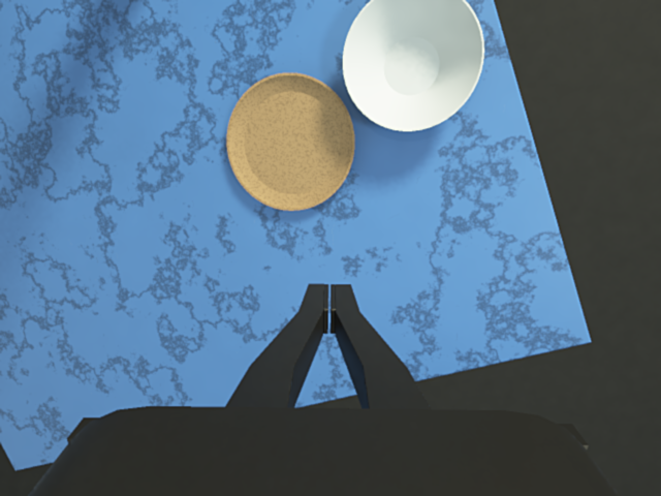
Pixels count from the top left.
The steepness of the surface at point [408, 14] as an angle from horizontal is 42°.
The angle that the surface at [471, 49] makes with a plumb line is 47°.
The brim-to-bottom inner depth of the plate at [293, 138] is 0.8cm.
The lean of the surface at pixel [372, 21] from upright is 47°.
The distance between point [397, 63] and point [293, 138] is 13.8cm.
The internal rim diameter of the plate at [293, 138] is 14.7cm.
